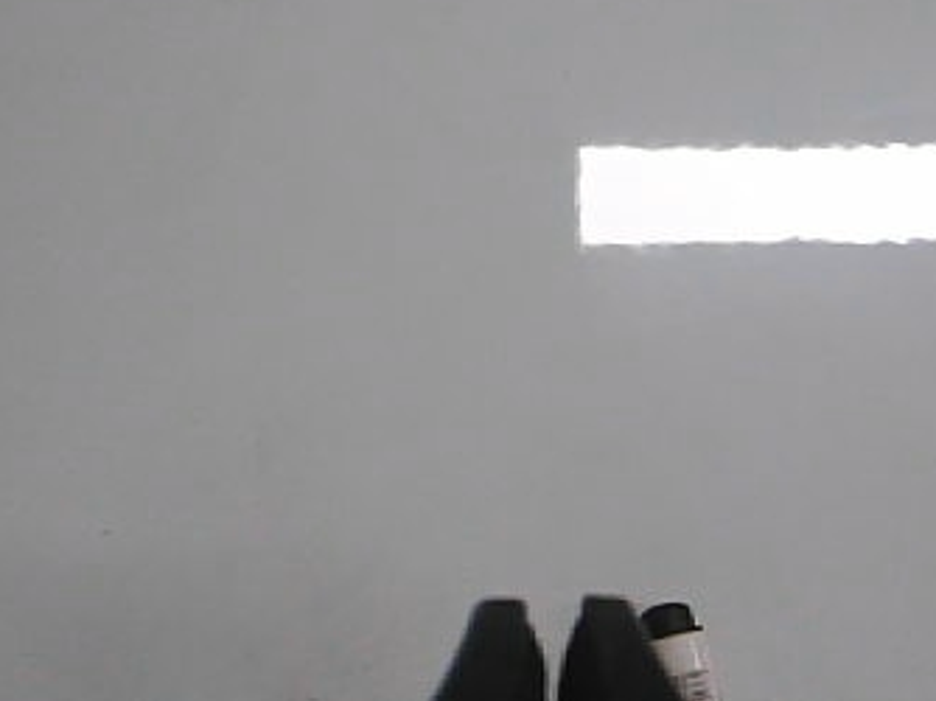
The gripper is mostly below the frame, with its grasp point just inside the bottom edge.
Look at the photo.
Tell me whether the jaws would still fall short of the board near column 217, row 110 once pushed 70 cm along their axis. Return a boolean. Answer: False
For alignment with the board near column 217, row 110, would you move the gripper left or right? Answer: left
